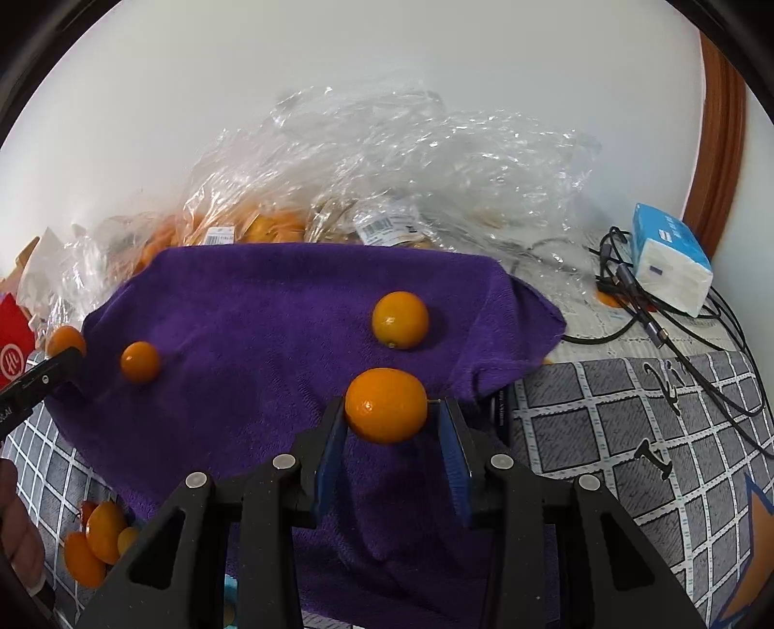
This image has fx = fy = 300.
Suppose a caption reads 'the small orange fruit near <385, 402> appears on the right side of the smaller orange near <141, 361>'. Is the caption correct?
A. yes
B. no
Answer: A. yes
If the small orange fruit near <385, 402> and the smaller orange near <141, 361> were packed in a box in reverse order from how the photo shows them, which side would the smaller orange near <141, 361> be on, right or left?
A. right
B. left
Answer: A. right
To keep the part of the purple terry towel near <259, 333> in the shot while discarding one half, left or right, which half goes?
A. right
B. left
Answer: A. right
